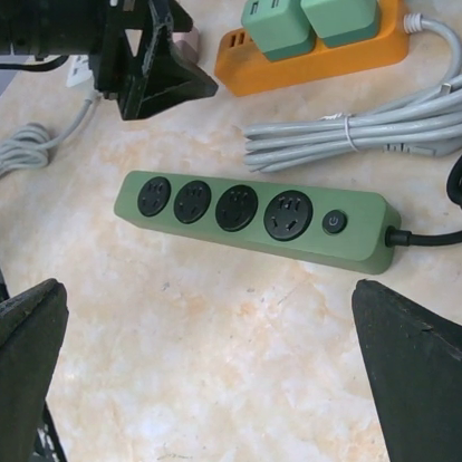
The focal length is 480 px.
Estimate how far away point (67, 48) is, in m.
0.32
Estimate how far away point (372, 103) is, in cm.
35.6
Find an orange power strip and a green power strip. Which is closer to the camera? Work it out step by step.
Orange power strip: at (250, 74), depth ≈ 40.2 cm
Green power strip: at (315, 224), depth ≈ 31.4 cm
Depths: 31.4 < 40.2
Closer: green power strip
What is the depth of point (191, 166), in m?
0.44
